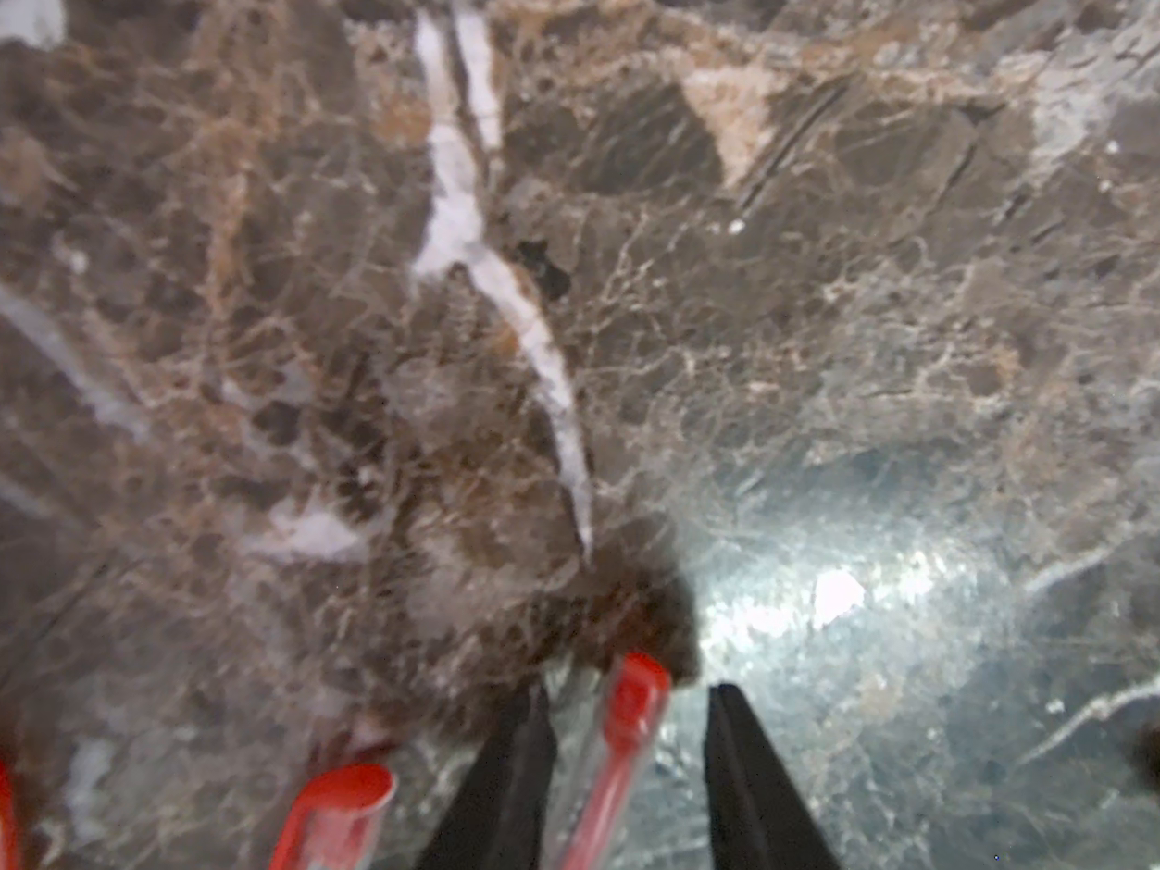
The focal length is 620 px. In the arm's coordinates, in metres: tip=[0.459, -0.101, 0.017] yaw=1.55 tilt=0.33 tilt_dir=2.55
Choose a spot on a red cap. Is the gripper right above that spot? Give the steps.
Red cap: at (629, 733)
Spot straight below the gripper: (616, 716)
Offset right in the picture ~ 0.002 m
Offset up in the picture ~ -0.003 m
Picture right, in the arm's axes = (cos(yaw), sin(yaw)) = (cos(1.55), sin(1.55)) = (0.021, 1.000)
Picture up, in the arm's axes = (-sin(yaw), cos(yaw)) = (-1.000, 0.021)
Move = offset right * picture right + offset up * picture up = 0.002 * (0.021, 1.000) + (-0.003) * (-1.000, 0.021) = (0.003, 0.002) m
New position = tip + move = (0.459, -0.101) + (0.003, 0.002) = (0.462, -0.099) m
Length of the move = sqrt(0.003**2 + 0.002**2) = 0.004 m
Lined up (within 0.02 m)? 0.004 < 0.02, so yes
